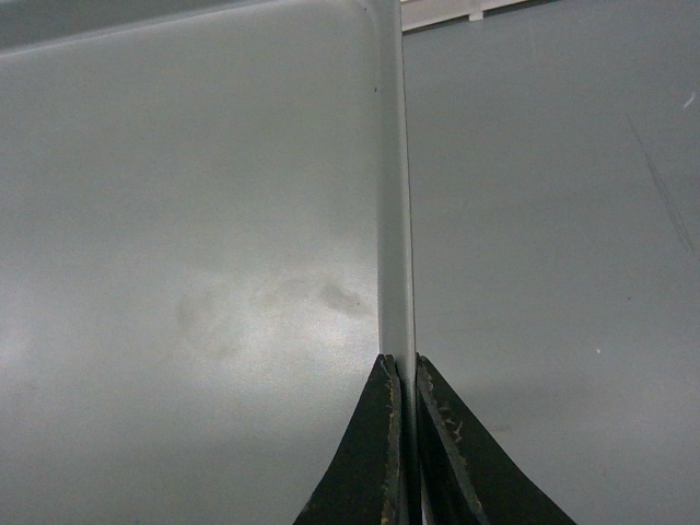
(1) Of pixel column 182, row 100 and pixel column 263, row 289, which has the smaller depth?
Solution: Pixel column 263, row 289.
(2) Of pixel column 112, row 71 and pixel column 287, row 254, which has the smaller depth?
Solution: Pixel column 287, row 254.
(3) Of pixel column 333, row 194 and pixel column 370, row 466, which has the smaller depth?
Solution: Pixel column 370, row 466.
(4) Depth estimate for pixel column 143, row 176, please.
Solution: 13.9 centimetres.
